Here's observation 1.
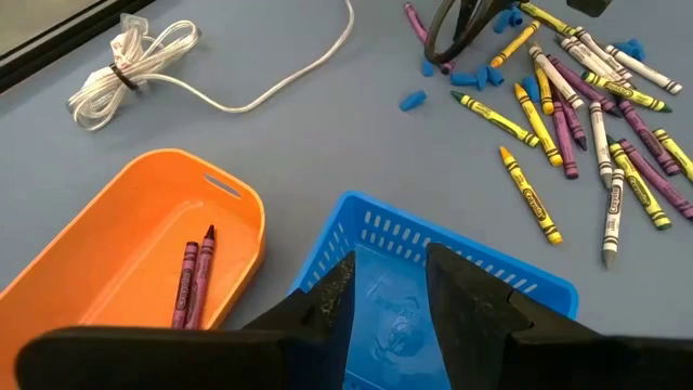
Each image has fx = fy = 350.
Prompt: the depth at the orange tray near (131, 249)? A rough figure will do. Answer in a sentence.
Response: The z-distance from the camera to the orange tray near (131, 249) is 25 centimetres.

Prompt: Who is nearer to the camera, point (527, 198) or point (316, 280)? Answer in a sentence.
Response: Comparing point (527, 198) and point (316, 280), the smaller distance from the camera belongs to point (316, 280).

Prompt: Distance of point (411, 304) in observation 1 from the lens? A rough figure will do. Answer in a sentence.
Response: The distance between the lens and point (411, 304) in observation 1 is 25 centimetres.

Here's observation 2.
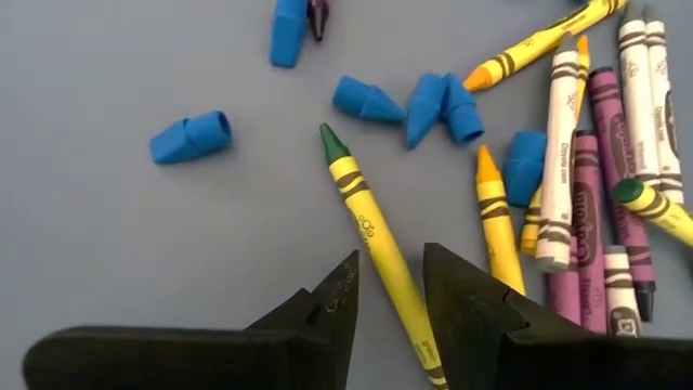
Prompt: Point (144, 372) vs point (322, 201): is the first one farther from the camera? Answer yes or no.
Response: No.

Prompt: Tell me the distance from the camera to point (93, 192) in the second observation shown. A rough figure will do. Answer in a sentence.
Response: Point (93, 192) in the second observation shown has a depth from the camera of 10 centimetres.

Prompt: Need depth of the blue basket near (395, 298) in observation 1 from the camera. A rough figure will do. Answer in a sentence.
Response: The distance from the camera to the blue basket near (395, 298) in observation 1 is 25 centimetres.

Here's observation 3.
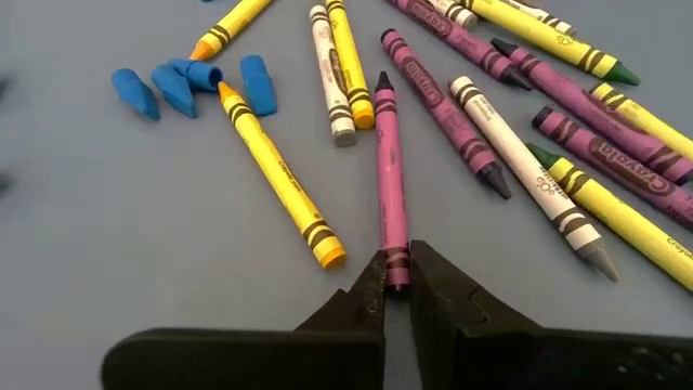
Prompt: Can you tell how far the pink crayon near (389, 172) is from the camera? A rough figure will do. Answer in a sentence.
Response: The pink crayon near (389, 172) appears at a camera distance of 11 centimetres.

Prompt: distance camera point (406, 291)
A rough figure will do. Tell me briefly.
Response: Looking through the camera, point (406, 291) is about 9 centimetres away.

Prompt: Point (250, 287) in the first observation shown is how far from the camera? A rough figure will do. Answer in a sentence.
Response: The camera sees point (250, 287) in the first observation shown at a depth of 26 centimetres.

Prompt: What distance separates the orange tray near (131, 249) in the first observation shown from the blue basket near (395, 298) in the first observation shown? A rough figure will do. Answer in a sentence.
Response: From the orange tray near (131, 249) in the first observation shown to the blue basket near (395, 298) in the first observation shown it is 19 centimetres.

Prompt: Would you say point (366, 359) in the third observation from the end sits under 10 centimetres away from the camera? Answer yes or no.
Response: No.

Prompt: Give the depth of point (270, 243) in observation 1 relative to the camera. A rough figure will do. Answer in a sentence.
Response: From where the picture was taken, point (270, 243) in observation 1 is about 27 centimetres away.

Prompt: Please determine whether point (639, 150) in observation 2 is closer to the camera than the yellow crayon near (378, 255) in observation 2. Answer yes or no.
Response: No.

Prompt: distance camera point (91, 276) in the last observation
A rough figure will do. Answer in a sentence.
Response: From the lens, point (91, 276) in the last observation is about 11 centimetres away.

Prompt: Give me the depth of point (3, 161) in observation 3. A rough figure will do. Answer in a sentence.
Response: Point (3, 161) in observation 3 appears at a camera distance of 13 centimetres.

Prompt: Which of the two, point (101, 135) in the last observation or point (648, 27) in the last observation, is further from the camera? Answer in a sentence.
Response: For point (101, 135) in the last observation versus point (648, 27) in the last observation, the deeper object is point (648, 27) in the last observation.

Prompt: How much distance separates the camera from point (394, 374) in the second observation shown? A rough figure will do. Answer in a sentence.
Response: Measured from the camera, point (394, 374) in the second observation shown is 10 centimetres away.

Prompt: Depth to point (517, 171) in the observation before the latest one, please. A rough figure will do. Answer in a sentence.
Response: Looking through the camera, point (517, 171) in the observation before the latest one is about 11 centimetres away.

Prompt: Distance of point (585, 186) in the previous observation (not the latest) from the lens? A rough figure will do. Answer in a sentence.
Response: The range from the camera to point (585, 186) in the previous observation (not the latest) is 12 centimetres.

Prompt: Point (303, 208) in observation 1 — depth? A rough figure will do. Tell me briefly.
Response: Point (303, 208) in observation 1 is at a depth of 28 centimetres.

